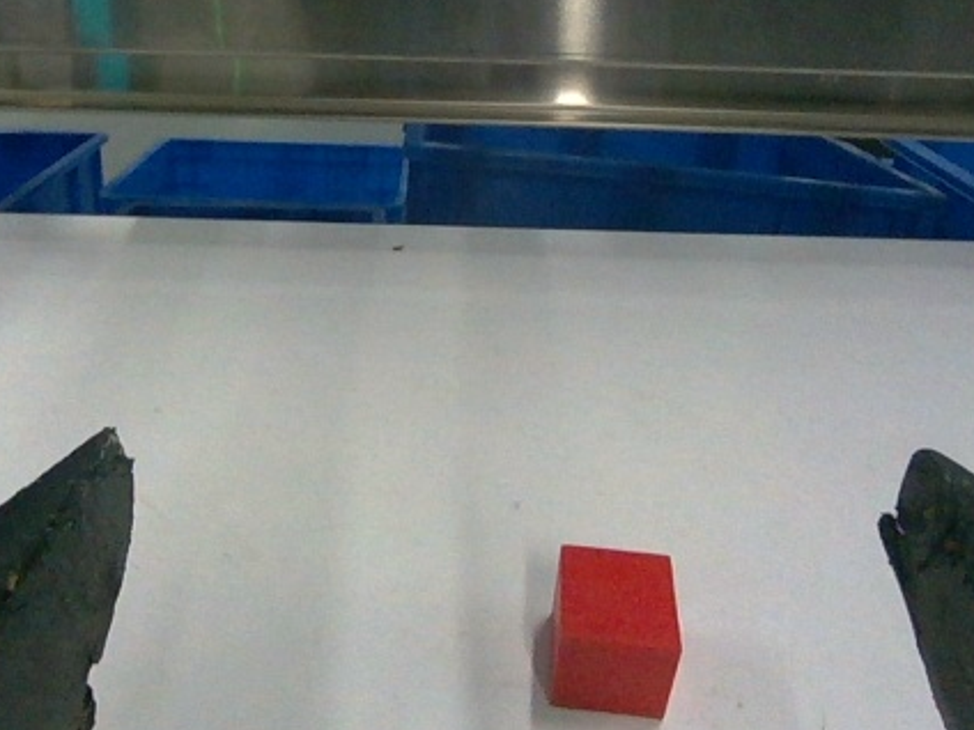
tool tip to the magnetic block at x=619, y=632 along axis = 10.2 centimetres
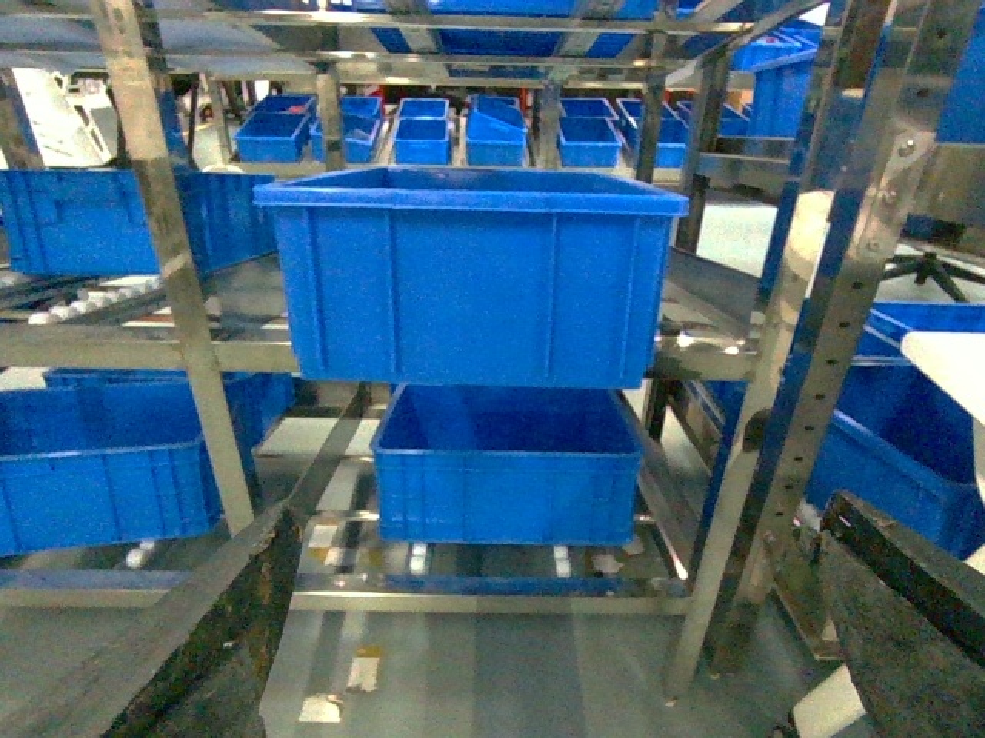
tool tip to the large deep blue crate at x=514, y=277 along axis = 42.0 centimetres
